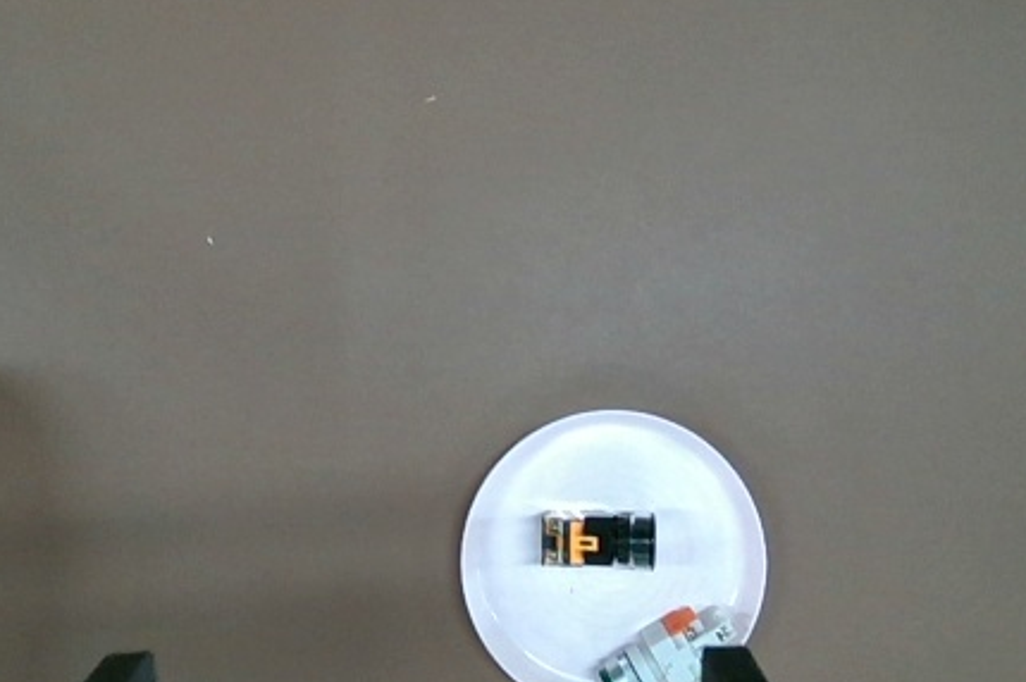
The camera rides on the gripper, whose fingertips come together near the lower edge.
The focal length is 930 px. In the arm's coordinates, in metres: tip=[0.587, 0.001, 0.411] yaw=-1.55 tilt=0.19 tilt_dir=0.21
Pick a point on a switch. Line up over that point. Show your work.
Switch: pixel (595, 540)
Going straight down, the gripper lands at: (491, 471)
Gap right in the image ≈ 0.060 m
Gap up in the image ≈ -0.039 m
Image right, in the arm's axes = (cos(yaw), sin(yaw)) = (cos(-1.55), sin(-1.55)) = (0.021, -1.000)
Image up, in the arm's axes = (-sin(yaw), cos(yaw)) = (1.000, 0.021)
Move = gap right · image right + gap up · image up = 0.060 · (0.021, -1.000) + (-0.039) · (1.000, 0.021) = (-0.038, -0.061) m
Goal = tip + move = (0.587, 0.001) + (-0.038, -0.061) = (0.549, -0.060) m
Length of the move = √((-0.038)² + (-0.061)²) = 0.072 m
Lined up to begin with (within 0.02 m)? 0.072 ≥ 0.02, so no
